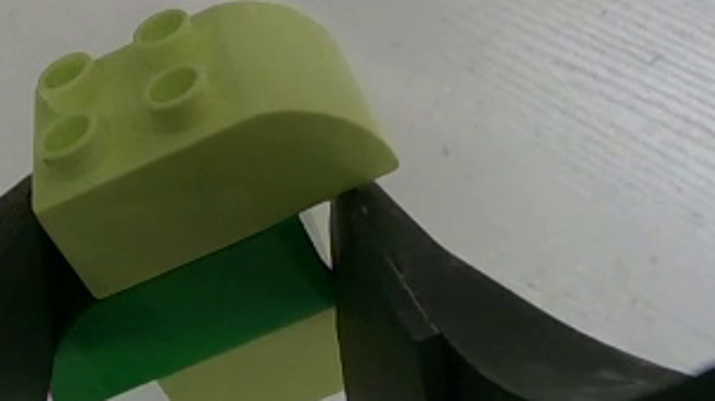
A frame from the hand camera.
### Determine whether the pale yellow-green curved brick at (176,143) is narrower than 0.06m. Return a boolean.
True

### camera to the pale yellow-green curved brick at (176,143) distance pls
0.123m

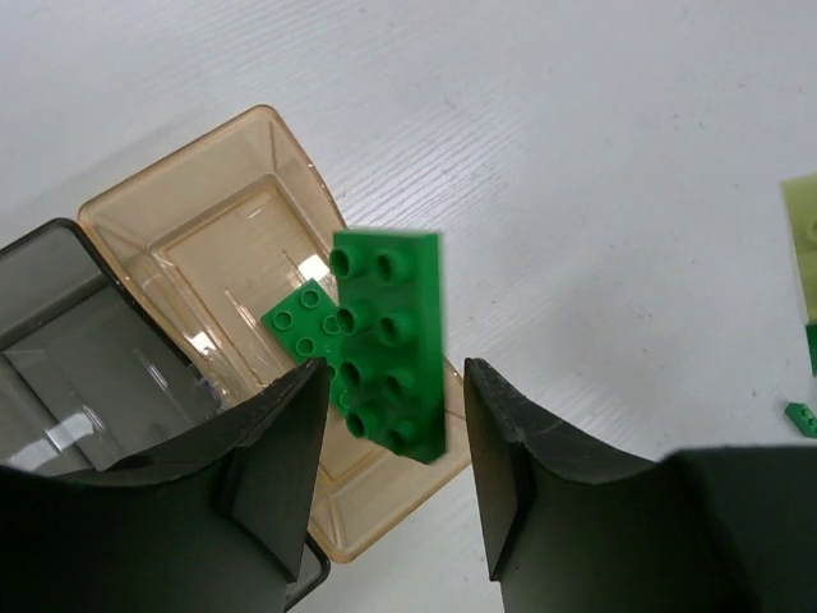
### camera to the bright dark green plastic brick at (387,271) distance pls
0.131m

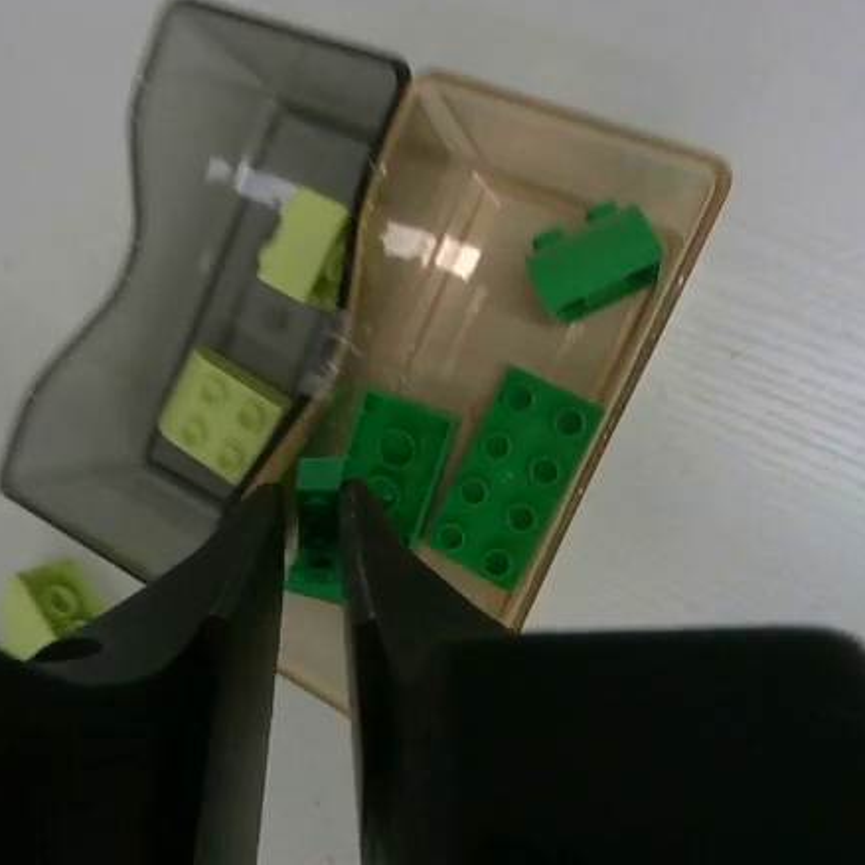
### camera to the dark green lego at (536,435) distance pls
0.234m

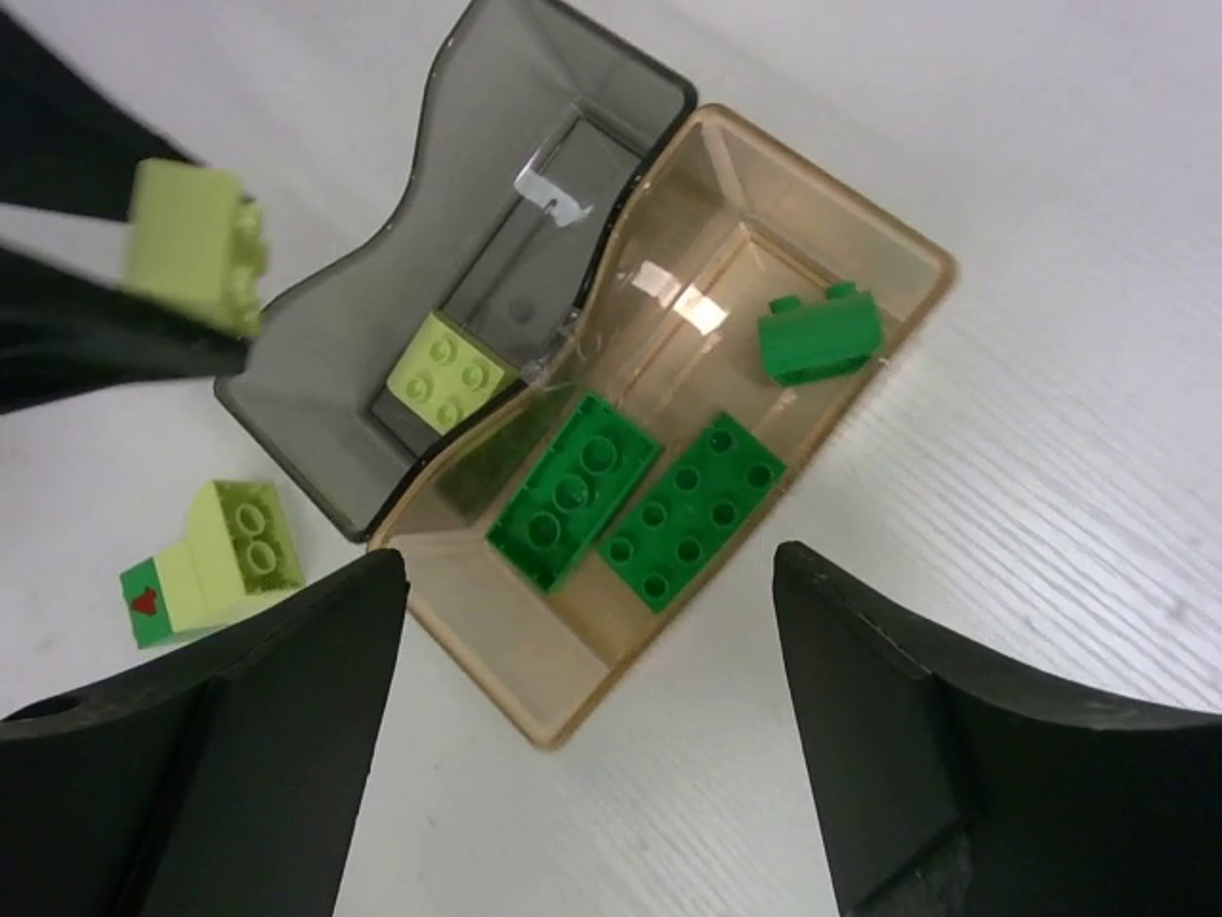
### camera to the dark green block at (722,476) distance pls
0.237m

